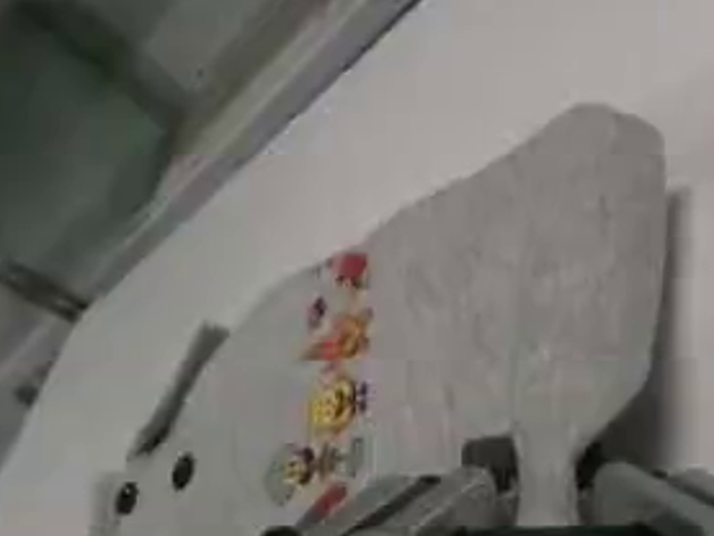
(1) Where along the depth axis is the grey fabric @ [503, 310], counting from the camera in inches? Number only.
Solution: 9.7
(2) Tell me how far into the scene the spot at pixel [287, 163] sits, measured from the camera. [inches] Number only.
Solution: 24.8
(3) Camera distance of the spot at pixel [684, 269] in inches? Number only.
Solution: 9.2
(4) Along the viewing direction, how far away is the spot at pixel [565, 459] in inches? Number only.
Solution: 7.7
